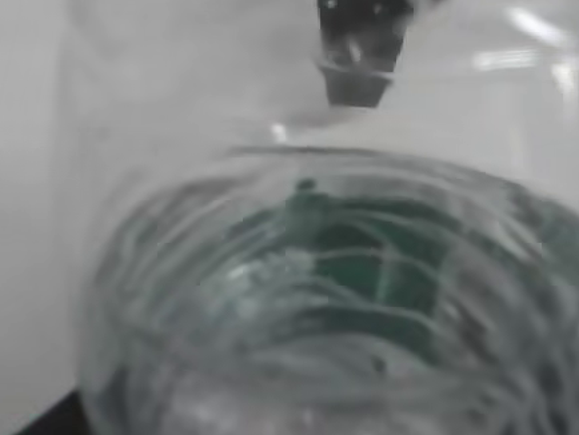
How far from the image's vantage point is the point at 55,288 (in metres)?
0.190

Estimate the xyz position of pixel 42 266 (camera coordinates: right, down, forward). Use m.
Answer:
(-0.071, 0.014, 0.198)

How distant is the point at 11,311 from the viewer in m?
0.182

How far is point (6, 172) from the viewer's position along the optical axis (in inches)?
9.38

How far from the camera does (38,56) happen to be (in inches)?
12.80

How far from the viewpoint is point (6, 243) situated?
0.206 m

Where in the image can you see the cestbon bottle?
[382, 260]

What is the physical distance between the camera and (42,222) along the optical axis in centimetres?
21.6

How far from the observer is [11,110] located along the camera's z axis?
0.278 meters

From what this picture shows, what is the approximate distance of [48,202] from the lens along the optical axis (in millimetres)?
224
